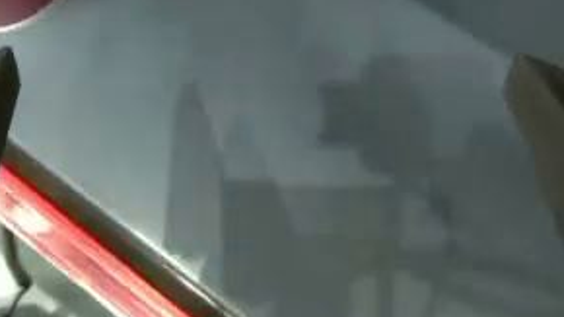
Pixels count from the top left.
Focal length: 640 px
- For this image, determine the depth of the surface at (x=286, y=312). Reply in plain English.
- The surface at (x=286, y=312) sits about 24.8 centimeters away.
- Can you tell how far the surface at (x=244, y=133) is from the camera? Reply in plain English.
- The depth is 25.8 centimeters.
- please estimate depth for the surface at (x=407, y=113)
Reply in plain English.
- Maybe 26.8 centimeters.
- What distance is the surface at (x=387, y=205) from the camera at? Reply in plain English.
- It's about 26.0 centimeters away.
